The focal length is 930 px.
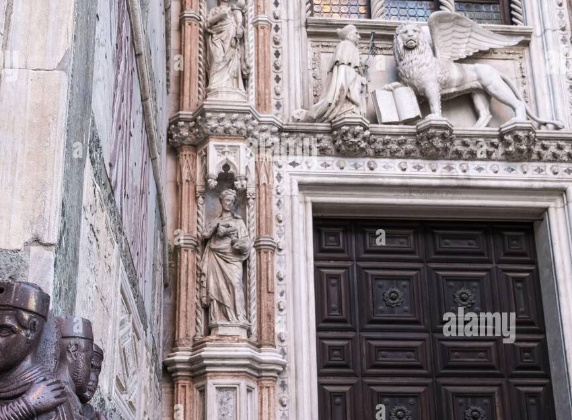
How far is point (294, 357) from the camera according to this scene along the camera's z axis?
942 centimetres

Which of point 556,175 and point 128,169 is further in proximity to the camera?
point 556,175

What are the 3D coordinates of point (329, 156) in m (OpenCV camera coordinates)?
(0.47, -0.59, 10.12)

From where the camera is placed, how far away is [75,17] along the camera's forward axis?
3826 mm

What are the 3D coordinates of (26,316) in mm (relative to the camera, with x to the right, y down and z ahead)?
(-791, 324, 2839)

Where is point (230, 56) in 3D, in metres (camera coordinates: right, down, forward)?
(-0.61, -1.69, 10.16)

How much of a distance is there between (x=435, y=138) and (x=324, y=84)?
4.82 feet

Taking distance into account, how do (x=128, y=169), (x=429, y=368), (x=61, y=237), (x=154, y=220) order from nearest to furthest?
(x=61, y=237)
(x=128, y=169)
(x=154, y=220)
(x=429, y=368)

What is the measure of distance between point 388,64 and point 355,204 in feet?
5.98

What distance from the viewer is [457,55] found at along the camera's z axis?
1075cm

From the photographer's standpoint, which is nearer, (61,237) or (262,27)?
(61,237)

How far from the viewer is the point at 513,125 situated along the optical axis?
10.1 m

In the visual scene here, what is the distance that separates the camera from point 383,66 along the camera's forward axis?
10.8 meters

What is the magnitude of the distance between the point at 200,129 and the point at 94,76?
213 inches

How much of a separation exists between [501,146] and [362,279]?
84.1 inches

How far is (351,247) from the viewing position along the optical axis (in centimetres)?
1028

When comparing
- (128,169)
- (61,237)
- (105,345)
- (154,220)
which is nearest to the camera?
(61,237)

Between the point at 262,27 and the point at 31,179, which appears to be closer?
the point at 31,179

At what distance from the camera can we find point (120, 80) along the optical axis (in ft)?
18.2

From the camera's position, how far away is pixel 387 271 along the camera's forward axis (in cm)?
1020

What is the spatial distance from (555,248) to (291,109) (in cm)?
330

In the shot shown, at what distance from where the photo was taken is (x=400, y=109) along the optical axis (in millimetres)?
10369

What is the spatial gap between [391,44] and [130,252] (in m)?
5.68
